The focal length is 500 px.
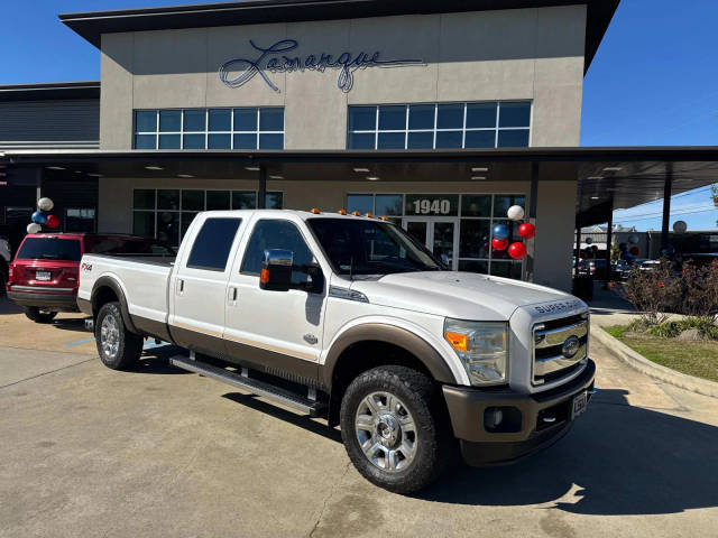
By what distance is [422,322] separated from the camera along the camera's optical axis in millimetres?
3262

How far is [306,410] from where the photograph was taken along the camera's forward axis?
12.5ft

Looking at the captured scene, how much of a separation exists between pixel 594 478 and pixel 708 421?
7.19ft

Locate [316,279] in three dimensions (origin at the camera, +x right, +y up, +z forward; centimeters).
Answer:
(-33, -8, 389)

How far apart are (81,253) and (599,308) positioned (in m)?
12.7

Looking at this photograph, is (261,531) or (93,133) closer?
(261,531)

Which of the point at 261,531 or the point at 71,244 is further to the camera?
the point at 71,244

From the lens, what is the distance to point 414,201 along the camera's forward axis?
16938 mm

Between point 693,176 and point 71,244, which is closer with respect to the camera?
point 71,244

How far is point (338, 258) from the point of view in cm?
407

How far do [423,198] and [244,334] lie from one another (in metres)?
13.2

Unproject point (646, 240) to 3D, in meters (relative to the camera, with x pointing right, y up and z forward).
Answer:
(28.69, 2.85, 49.84)

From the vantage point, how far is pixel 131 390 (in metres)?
5.51

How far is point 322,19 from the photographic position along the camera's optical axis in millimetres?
17969

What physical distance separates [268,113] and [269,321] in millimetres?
15685

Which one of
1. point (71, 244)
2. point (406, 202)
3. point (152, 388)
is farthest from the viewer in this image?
point (406, 202)

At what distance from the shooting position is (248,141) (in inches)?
729

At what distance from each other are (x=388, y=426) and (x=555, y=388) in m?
1.17

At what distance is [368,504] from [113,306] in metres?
4.33

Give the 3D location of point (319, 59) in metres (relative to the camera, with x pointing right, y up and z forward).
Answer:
(-1.43, 7.51, 17.94)

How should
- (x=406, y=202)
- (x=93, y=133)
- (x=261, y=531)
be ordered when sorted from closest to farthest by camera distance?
(x=261, y=531) → (x=406, y=202) → (x=93, y=133)

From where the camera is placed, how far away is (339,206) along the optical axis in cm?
1736

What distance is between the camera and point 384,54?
17.4 metres
